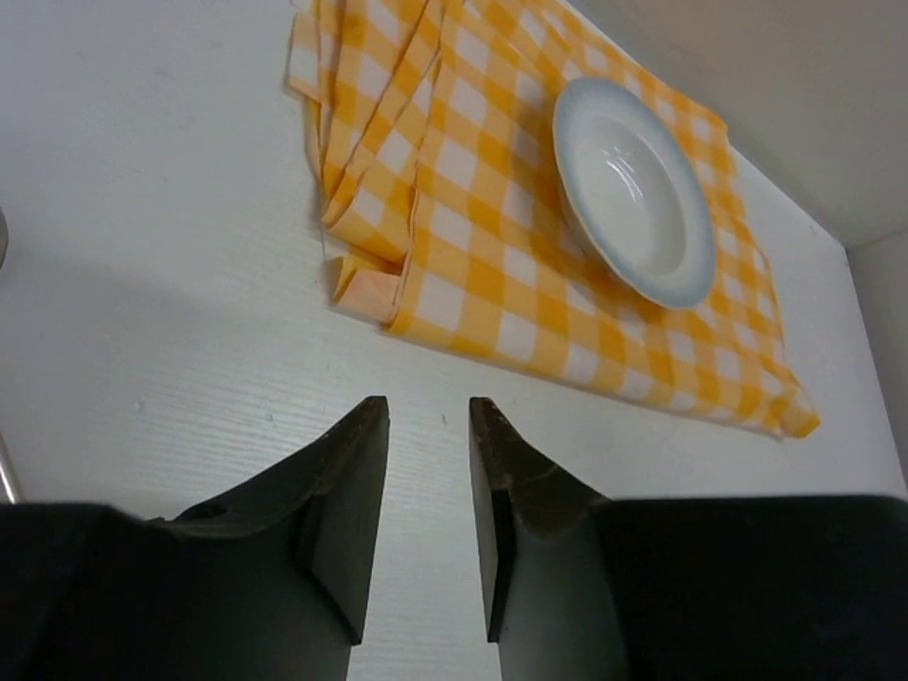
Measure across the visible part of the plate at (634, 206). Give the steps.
Physical size ~ 17.5 cm
Opposite edges: (573, 81), (685, 307)
Size in pixels = sqrt((685 - 573)**2 + (307 - 81)**2) = 252 px
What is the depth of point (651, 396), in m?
0.377
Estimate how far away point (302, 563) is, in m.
0.064
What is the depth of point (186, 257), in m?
0.231
